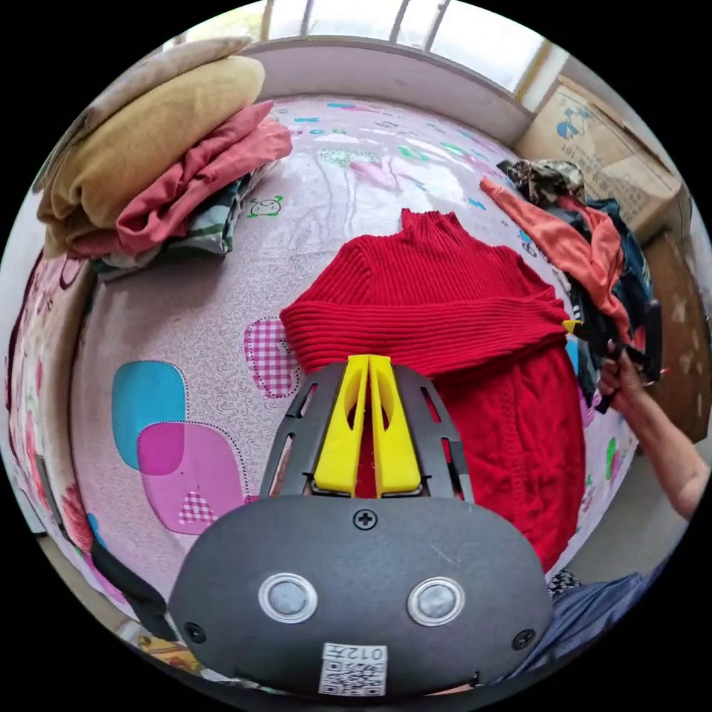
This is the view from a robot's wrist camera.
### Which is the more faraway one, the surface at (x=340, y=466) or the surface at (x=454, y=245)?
the surface at (x=454, y=245)

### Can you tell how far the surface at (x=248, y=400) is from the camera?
about 19.3 cm

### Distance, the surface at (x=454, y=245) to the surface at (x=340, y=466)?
about 34.4 cm

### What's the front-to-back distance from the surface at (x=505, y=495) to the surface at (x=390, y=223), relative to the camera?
about 8.3 cm

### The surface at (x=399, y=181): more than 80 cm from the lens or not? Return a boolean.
false

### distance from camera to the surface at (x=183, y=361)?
about 18.8 cm

